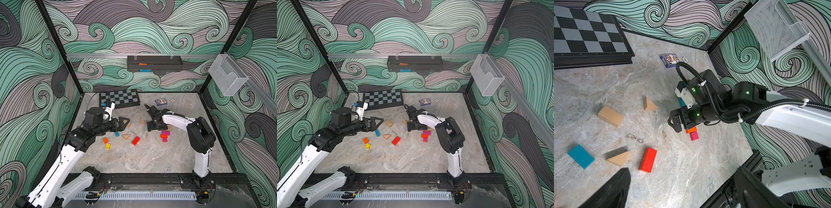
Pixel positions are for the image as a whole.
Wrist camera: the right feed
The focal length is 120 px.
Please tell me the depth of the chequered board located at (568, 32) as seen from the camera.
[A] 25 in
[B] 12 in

B

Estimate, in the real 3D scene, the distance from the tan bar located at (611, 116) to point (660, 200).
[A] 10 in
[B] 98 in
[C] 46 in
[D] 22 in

A

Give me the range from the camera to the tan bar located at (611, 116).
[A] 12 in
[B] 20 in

A

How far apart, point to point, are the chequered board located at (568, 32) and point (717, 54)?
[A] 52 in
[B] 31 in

B

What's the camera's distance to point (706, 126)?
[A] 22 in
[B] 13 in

A

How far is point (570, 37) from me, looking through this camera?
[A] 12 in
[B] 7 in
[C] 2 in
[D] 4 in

A

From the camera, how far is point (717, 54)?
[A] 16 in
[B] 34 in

B

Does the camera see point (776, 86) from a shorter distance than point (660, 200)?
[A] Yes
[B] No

B

